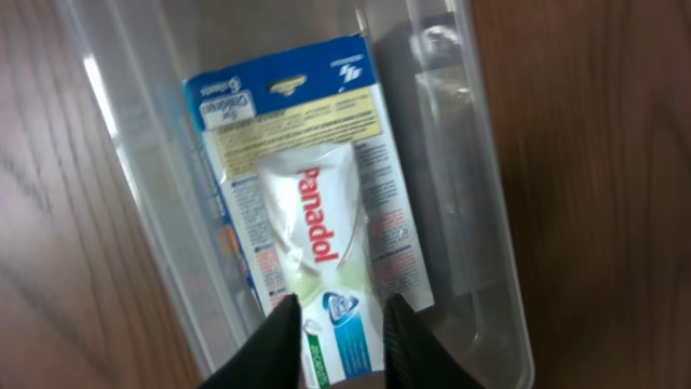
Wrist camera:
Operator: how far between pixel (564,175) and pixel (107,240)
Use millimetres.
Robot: 308 mm.
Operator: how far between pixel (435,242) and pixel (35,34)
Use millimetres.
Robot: 267 mm.
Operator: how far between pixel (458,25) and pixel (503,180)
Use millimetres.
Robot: 109 mm.
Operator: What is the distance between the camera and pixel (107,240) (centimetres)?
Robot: 21.0 cm.
